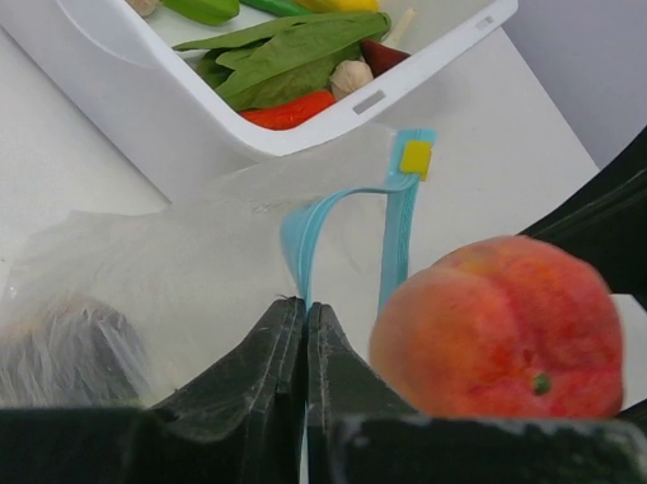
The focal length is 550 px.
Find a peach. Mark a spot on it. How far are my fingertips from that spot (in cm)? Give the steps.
Where the fingertips would meet: at (307, 312), depth ≈ 14.9 cm
Peach: at (495, 338), depth ≈ 14.7 cm
Ahead = object depth - fingertip depth = 14.7 - 14.9 = -0.2 cm
Right of the fingertips ≈ 5.0 cm
Down from the fingertips ≈ 0.7 cm
Total distance = √(ahead² + right² + down²) = √((-0.2)² + 5.0² + 0.7²) = 5.1 cm
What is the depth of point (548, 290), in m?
0.154
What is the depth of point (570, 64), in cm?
81.8
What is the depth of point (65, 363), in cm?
31.0
